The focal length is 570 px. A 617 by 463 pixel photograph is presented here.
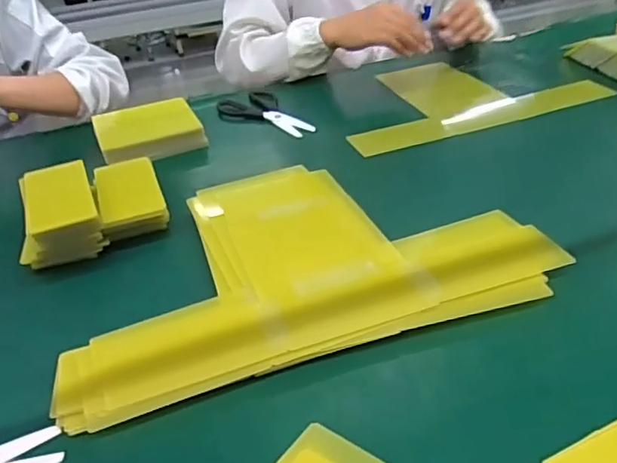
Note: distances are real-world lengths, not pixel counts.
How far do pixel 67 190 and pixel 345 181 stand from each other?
44.6 cm

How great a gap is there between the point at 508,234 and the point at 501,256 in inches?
1.42

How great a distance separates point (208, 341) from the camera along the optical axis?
0.47m

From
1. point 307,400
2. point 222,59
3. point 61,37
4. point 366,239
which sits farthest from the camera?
point 222,59

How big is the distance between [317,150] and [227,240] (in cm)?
39.2

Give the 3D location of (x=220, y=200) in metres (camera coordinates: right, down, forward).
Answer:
(-0.099, -0.035, 0.642)

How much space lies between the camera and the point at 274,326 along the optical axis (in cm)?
48.1

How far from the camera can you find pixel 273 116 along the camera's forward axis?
87.1 cm

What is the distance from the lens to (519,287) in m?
0.50

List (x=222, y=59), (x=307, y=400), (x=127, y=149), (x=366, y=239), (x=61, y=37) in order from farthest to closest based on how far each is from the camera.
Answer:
(x=222, y=59) > (x=61, y=37) > (x=127, y=149) > (x=366, y=239) > (x=307, y=400)

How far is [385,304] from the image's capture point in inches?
19.29

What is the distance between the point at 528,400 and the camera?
0.43 m

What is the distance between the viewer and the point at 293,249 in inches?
21.90

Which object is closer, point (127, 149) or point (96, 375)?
point (96, 375)

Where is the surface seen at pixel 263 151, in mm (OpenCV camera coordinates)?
(-73, -130, 924)

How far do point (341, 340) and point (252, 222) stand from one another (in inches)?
7.20

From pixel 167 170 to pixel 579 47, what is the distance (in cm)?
71.5

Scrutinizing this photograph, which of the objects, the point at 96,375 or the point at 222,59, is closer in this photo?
the point at 96,375

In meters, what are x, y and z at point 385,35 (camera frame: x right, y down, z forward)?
(0.119, -0.304, 0.885)

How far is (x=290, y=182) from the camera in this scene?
0.66 m

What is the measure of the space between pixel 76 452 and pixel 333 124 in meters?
0.69

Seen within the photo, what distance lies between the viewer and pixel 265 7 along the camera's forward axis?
39.63 inches

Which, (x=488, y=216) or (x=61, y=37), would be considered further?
(x=61, y=37)
